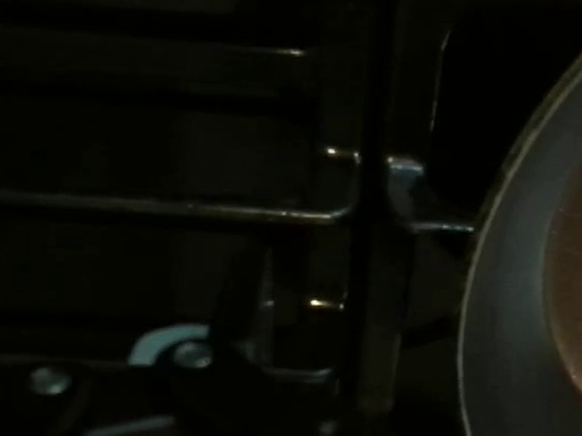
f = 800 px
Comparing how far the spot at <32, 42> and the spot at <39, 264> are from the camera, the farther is the spot at <39, 264>.
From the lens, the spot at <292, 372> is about ten inches away.
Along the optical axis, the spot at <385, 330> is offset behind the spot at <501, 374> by two inches.
